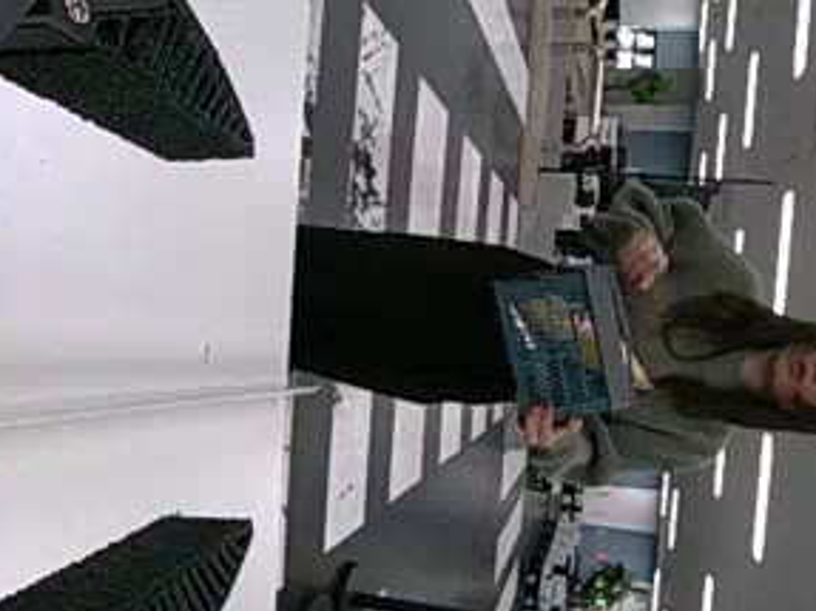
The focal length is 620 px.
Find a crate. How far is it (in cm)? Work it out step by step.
Pixel: (564, 325)
Opposite edges: (511, 356), (625, 332)
Apparent size = √((625 - 511)² + (356 - 332)²) = 116 px
True size ≈ 16.0 cm
Distance = focal length × true size / apparent size = 620 × 16.0 / 116 = 85.5 cm
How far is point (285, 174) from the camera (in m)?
0.624
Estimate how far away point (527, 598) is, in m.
9.543
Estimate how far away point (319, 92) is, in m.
2.191
